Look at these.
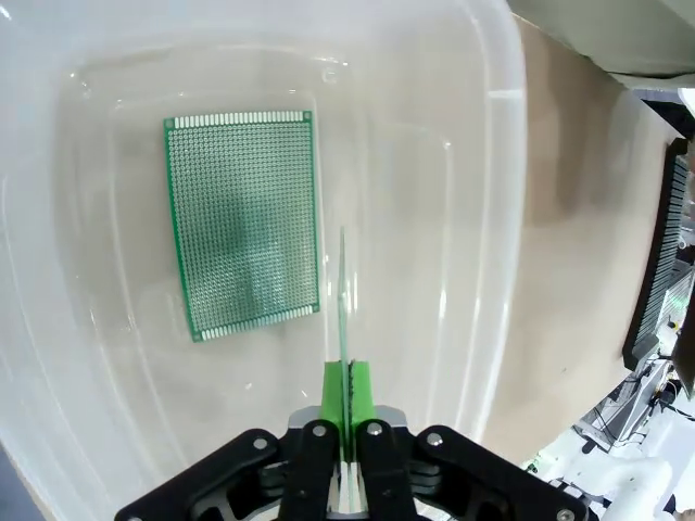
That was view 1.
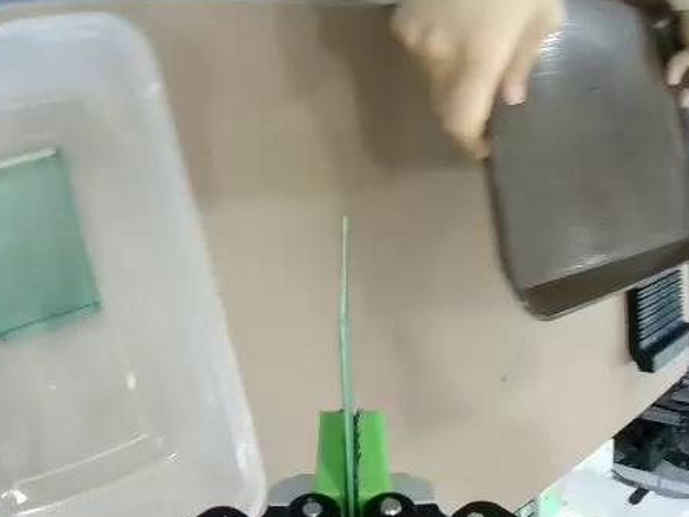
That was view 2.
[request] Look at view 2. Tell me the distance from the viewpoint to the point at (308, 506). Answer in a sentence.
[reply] From where the picture was taken, the point at (308, 506) is about 10.4 centimetres away.
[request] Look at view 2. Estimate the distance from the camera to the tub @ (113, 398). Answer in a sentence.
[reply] The distance between the lens and the tub @ (113, 398) is 37.4 centimetres.
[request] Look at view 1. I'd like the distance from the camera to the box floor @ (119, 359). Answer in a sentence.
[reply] The camera is separated from the box floor @ (119, 359) by 18.7 centimetres.
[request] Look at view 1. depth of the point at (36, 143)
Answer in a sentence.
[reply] From the lens, the point at (36, 143) is about 13.5 centimetres away.
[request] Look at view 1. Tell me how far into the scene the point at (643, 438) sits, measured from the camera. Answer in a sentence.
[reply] The point at (643, 438) sits 160.3 centimetres from the camera.
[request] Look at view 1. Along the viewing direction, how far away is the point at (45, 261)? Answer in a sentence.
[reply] The estimated depth of the point at (45, 261) from the camera is 15.3 centimetres.
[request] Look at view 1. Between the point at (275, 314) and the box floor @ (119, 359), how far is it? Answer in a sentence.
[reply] The box floor @ (119, 359) and the point at (275, 314) are 9.6 centimetres apart.
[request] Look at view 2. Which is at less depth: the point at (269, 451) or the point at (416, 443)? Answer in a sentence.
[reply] In the depth comparison of the point at (269, 451) and the point at (416, 443), the closer one is the point at (269, 451).
